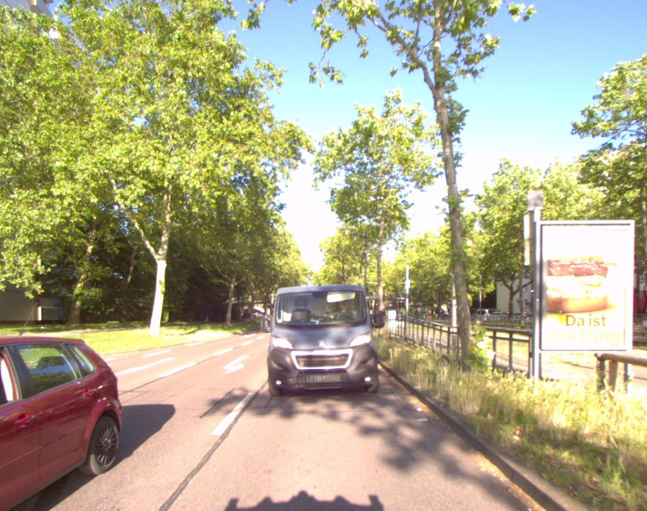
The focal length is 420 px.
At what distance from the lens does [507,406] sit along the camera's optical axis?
4.78 metres

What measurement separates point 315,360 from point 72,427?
410cm

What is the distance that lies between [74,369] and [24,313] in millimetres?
46828

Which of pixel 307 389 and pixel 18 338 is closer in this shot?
pixel 307 389

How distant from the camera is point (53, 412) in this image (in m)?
3.37

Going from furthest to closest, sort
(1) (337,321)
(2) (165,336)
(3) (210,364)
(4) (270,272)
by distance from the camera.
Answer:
(4) (270,272) > (2) (165,336) > (3) (210,364) > (1) (337,321)

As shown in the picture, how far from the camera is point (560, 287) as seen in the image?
20.9ft

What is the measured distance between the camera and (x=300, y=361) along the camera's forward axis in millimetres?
7062

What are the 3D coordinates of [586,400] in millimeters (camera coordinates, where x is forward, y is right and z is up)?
(5307, 3382, -1866)

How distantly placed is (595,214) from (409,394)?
117 ft

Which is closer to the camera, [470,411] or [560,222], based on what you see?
[470,411]

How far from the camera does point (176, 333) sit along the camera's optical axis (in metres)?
30.3

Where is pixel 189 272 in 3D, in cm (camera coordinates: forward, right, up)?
(5123, -1632, -222)

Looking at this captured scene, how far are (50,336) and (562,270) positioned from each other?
959 inches

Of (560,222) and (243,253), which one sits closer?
(560,222)

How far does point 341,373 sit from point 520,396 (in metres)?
2.86

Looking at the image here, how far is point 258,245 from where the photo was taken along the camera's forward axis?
1695 inches

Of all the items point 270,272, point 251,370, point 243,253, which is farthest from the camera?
point 270,272

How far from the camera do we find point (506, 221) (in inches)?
1263

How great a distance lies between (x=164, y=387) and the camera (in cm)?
1000

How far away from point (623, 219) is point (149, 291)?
43982 mm

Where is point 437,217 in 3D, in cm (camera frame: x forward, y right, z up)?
(774, 200, 64)

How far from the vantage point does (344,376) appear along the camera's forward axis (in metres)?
6.98
